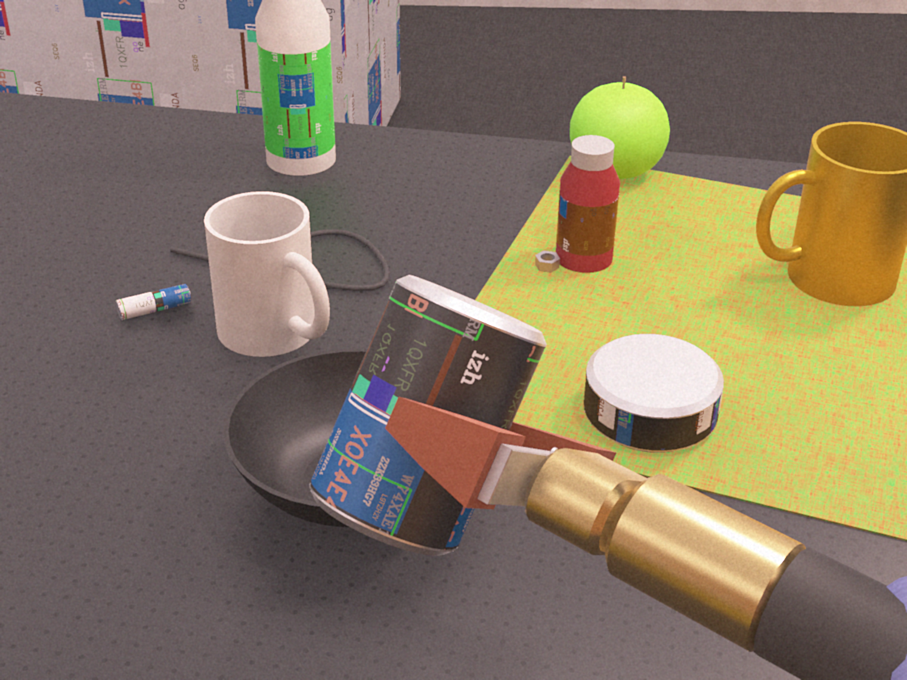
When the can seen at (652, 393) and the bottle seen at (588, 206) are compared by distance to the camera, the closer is the can.
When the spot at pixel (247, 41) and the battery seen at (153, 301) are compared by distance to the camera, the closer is the battery seen at (153, 301).
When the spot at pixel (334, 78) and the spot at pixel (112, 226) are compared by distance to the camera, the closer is the spot at pixel (112, 226).
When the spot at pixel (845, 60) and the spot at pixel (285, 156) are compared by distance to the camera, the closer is the spot at pixel (285, 156).
